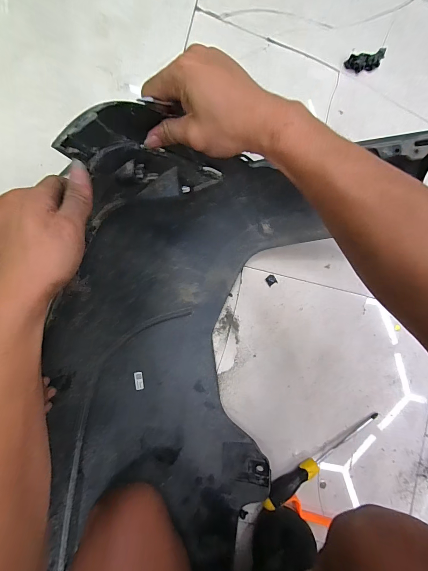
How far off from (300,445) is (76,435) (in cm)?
38.0

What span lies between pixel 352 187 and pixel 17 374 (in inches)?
11.50

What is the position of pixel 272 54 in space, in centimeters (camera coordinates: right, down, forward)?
(10.9, -43.4, 50.7)

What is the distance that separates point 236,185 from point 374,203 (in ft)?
0.84

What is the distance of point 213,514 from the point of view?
1.467ft

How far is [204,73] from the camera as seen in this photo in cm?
22.1

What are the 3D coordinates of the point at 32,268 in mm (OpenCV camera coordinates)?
(-143, -13, 212)

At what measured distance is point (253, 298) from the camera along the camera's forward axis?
488 millimetres

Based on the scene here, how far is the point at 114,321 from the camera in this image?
1.386 feet

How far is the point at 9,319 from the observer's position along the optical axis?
20.7cm

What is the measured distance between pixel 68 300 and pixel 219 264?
23.3cm

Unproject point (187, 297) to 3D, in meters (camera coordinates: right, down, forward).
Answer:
(-0.046, 0.022, 0.469)

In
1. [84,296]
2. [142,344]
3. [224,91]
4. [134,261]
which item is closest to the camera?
[224,91]

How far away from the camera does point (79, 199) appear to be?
0.792 feet

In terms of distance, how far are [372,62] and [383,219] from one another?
52.3 cm

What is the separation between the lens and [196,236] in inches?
17.40

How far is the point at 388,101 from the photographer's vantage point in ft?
1.70

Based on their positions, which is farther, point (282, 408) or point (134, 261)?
point (282, 408)

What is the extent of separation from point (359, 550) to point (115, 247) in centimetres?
39.9

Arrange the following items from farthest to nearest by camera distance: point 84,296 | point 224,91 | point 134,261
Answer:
point 134,261
point 84,296
point 224,91

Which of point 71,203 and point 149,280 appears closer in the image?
point 71,203

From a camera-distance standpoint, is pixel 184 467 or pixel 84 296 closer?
pixel 84 296

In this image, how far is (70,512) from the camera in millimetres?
424
